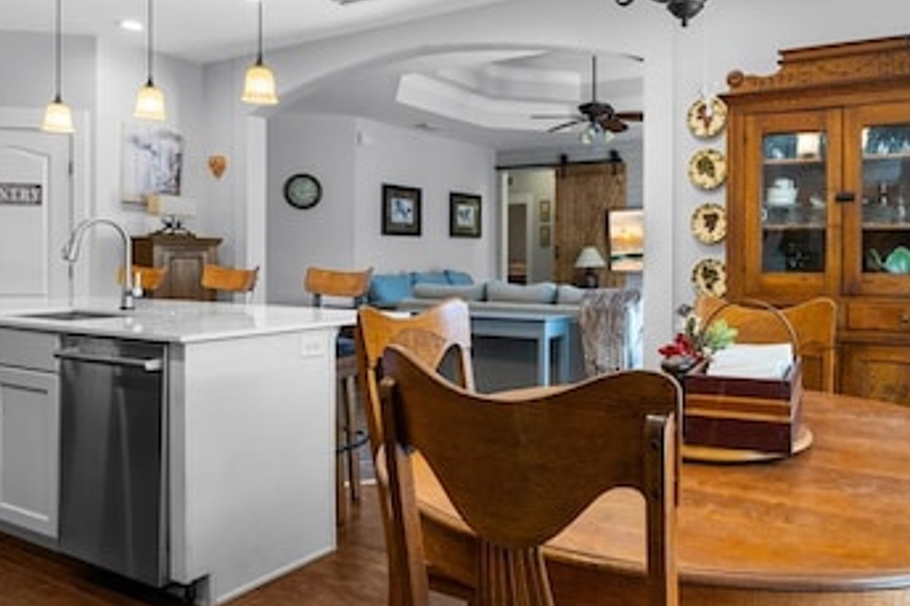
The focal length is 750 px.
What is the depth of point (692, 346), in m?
1.51
